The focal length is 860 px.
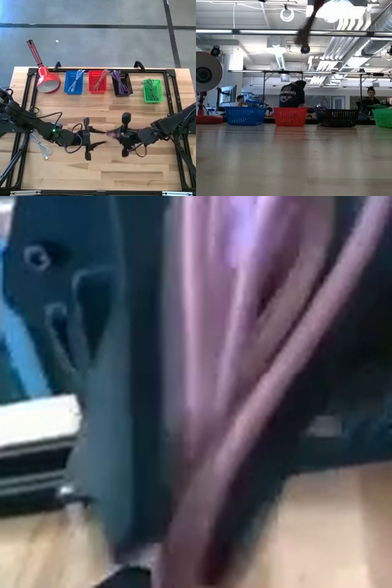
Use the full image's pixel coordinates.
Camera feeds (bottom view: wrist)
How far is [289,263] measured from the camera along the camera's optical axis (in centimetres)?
12.5

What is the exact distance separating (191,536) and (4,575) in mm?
467

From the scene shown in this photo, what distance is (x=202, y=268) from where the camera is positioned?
123 millimetres

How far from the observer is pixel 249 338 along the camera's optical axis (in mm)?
121

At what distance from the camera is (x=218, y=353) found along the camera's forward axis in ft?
0.393

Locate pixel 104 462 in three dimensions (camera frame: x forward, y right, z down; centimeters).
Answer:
(11.8, -1.2, 1.0)

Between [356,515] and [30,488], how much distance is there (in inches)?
9.36

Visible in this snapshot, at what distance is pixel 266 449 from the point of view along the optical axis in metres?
0.118

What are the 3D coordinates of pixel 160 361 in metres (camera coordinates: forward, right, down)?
(0.122, -0.005, -0.004)

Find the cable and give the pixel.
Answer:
(255, 338)

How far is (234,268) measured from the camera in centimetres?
12.3

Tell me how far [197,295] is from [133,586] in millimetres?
44

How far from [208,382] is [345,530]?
0.411 meters

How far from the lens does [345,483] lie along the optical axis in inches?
21.89

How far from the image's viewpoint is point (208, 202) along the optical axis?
12.6 centimetres
